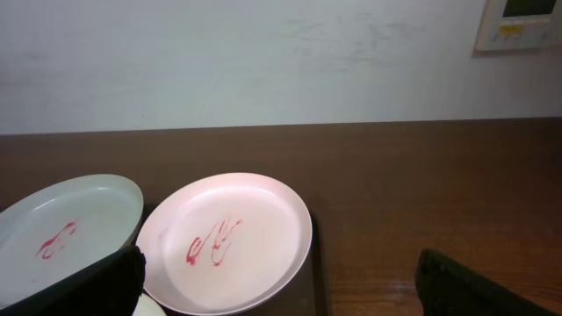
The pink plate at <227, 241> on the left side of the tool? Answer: yes
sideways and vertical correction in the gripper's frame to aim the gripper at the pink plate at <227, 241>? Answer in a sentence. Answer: Aligning the claw with the pink plate at <227, 241> in gripper coordinates takes 5.8 cm left and 14.8 cm down.
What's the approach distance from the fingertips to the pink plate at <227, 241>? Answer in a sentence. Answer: Along where the gripper points, the separation between its tips and the pink plate at <227, 241> is 17.8 cm.
